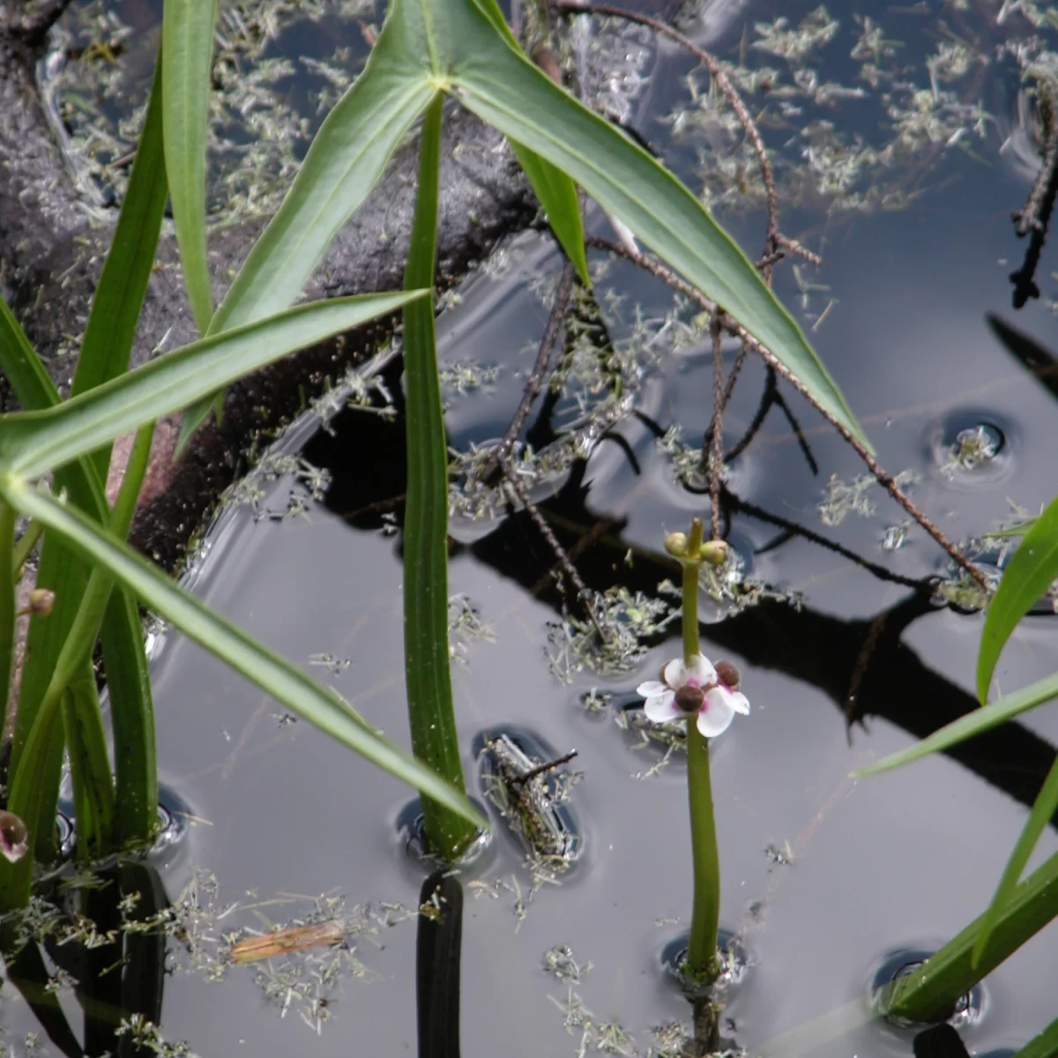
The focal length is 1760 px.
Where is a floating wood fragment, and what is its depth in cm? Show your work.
Location: (287, 942)
Endpoints: (232, 953), (344, 929)
Apparent span = √((344 − 232)² + (953 − 929)²) = 115 px
Real span ≈ 2.9 cm
Distance from the camera = focal length × real span / apparent span = 1760 × 2.9 / 115 = 44.4 cm
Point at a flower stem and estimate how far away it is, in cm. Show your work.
Location: (698, 800)
Endpoints: (692, 522), (704, 982)
Apparent span = √((704 − 692)² + (982 − 522)²) = 460 px
Real span ≈ 10.3 cm
Distance from the camera = focal length × real span / apparent span = 1760 × 10.3 / 460 = 39.4 cm
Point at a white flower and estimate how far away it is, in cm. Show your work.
Location: (695, 694)
Endpoints: (636, 691), (748, 699)
Apparent span = √((748 − 636)² + (699 − 691)²) = 112 px
Real span ≈ 2.4 cm
Distance from the camera = focal length × real span / apparent span = 1760 × 2.4 / 112 = 37.7 cm
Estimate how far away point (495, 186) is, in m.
0.622
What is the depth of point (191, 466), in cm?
54.6
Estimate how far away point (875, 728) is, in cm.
49.6
